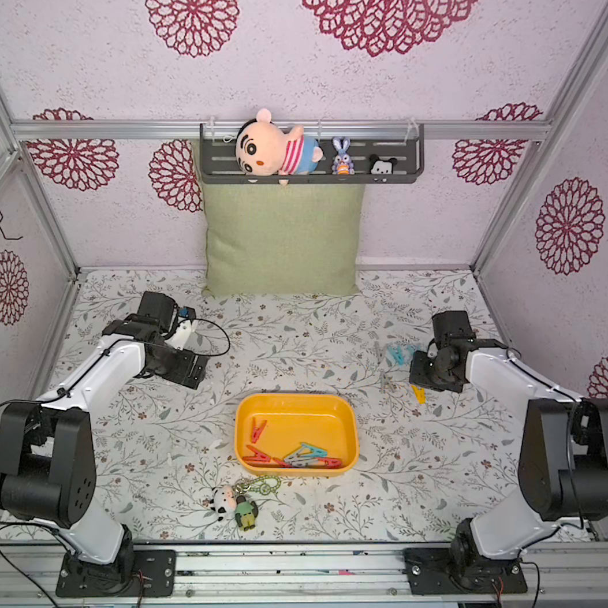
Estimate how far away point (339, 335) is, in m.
1.097
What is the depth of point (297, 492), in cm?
84.8
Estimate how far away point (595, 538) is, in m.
0.834
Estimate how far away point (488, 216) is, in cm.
116.7
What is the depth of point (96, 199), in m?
1.112
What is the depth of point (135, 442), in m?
0.914
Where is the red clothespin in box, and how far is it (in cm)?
(256, 431), 91.9 cm
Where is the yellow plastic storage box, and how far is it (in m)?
(329, 421), 0.935 m
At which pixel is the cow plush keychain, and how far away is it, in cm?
(222, 500), 81.5 cm
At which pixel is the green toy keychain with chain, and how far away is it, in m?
(246, 509), 0.812 m
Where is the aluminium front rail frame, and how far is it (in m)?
(567, 573), 0.773 m
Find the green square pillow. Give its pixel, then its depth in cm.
(262, 239), 102.5 cm
